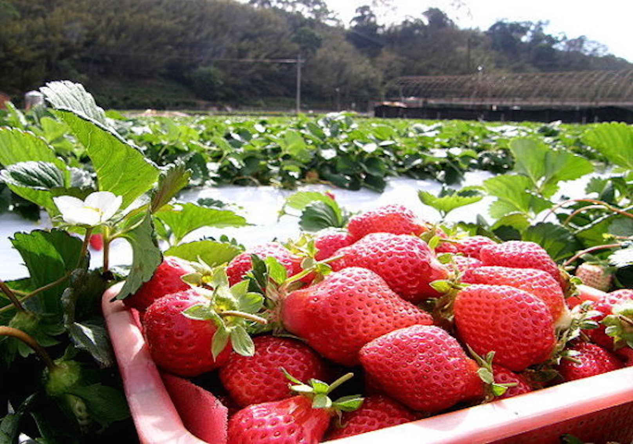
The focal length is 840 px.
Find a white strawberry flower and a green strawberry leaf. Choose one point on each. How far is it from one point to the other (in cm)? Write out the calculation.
White strawberry flower: at (89, 208), depth: about 32.0 cm
Green strawberry leaf: at (113, 159), depth: about 33.8 cm
Offset in the image plane: about 2.1 cm
Depth offset = 33.8 - 32.0 = 1.8 cm
Distance = sqrt(offset in the image plane^2 + depth offset^2) = sqrt(2.1^2 + 1.8^2) = 2.8 cm
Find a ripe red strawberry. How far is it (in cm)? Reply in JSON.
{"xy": [347, 314], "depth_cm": 32.4}
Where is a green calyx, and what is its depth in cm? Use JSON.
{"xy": [229, 312], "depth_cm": 30.6}
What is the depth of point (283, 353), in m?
0.320
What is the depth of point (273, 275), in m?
0.332
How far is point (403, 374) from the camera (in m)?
0.310
